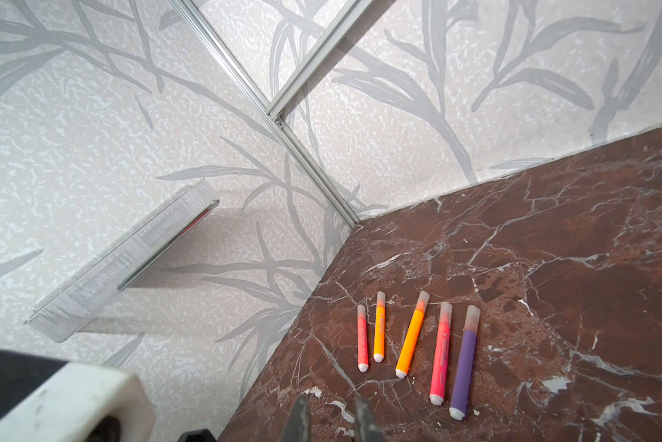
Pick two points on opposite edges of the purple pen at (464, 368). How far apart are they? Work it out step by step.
Actual size ≈ 13.2 cm
Opposite edges: (456, 419), (476, 306)
Size in pixels = √((476 − 456)² + (419 − 306)²) = 115 px
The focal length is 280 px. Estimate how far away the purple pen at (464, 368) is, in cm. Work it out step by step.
Distance = focal length × actual size ÷ size in pixels = 280 × 13.2 ÷ 115 = 32.1 cm
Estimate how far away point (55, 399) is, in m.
0.069
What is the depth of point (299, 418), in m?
0.080
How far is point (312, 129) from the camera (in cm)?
76.6
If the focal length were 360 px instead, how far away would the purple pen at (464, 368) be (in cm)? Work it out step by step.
Distance = focal length × actual size ÷ size in pixels = 360 × 13.2 ÷ 115 = 41.3 cm
